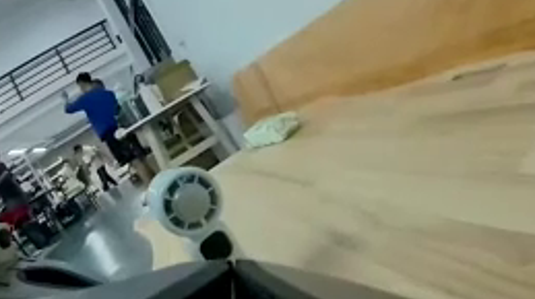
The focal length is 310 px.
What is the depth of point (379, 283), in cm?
24.5
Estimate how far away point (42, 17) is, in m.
4.985
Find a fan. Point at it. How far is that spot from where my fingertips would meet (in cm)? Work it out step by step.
Where the fingertips would meet: at (218, 260), depth: about 10.7 cm
Fan: at (186, 203), depth: about 25.8 cm
Forward = object depth - fingertip depth = 25.8 - 10.7 = 15.1 cm
Right of the fingertips: about -3.6 cm
Down from the fingertips: about 2.3 cm
Straight-line distance = sqrt(forward^2 + right^2 + down^2) = sqrt(15.1^2 + (-3.6)^2 + 2.3^2) = 15.7 cm
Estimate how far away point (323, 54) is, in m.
1.003
